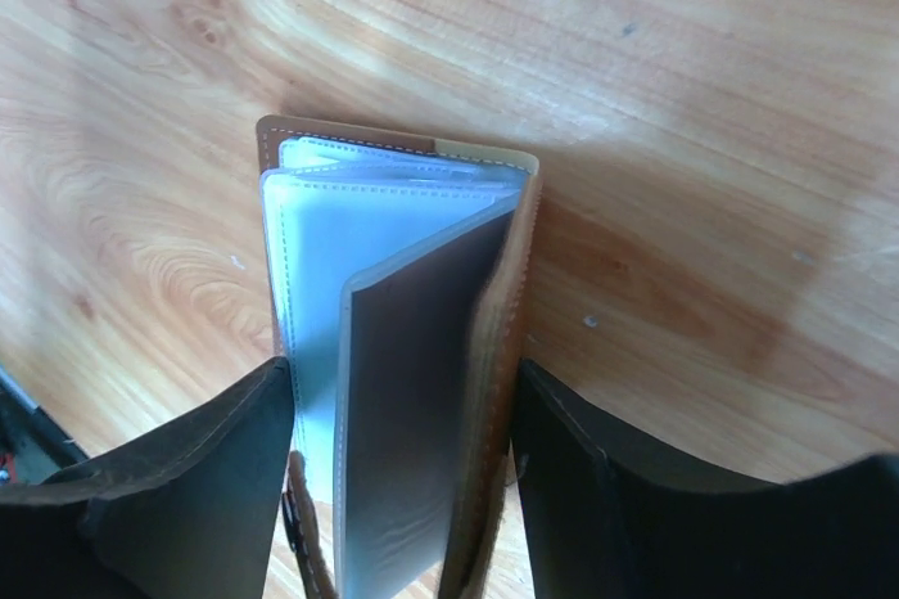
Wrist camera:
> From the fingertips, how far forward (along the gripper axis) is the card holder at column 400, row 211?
0.9 cm.
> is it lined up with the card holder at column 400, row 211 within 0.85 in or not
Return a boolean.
False
